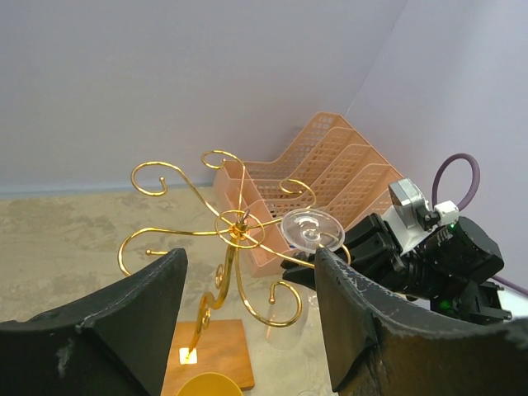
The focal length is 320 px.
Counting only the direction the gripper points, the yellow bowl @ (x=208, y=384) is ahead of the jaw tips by 13 millimetres.
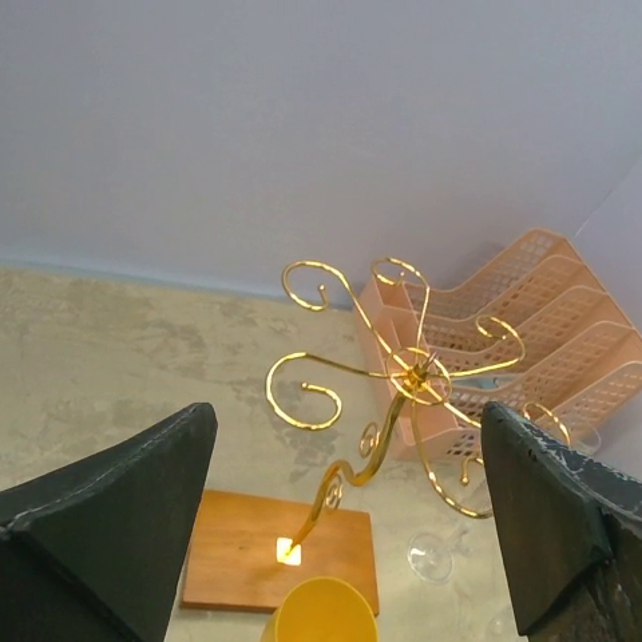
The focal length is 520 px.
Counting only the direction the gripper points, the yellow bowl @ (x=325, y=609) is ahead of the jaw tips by 32 millimetres.
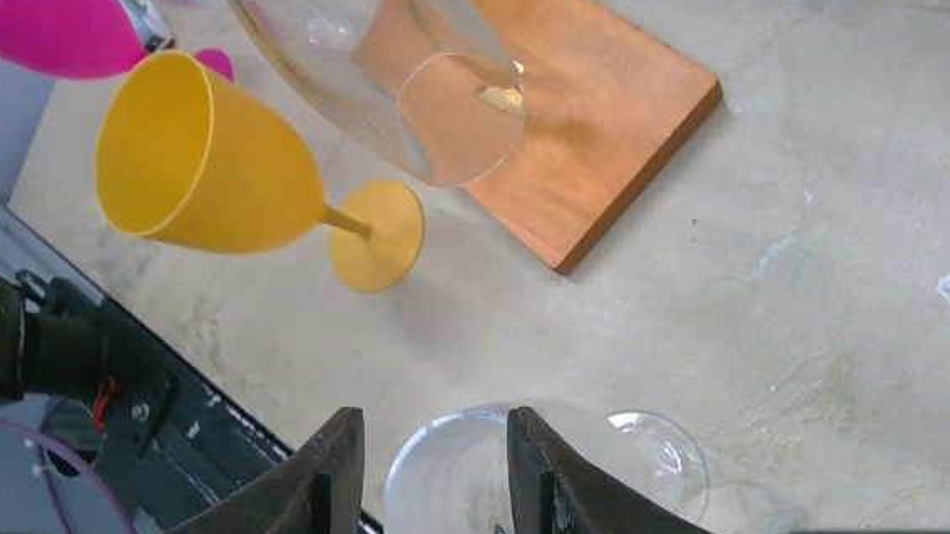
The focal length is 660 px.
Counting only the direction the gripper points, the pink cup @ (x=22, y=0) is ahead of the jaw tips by 316 millimetres.
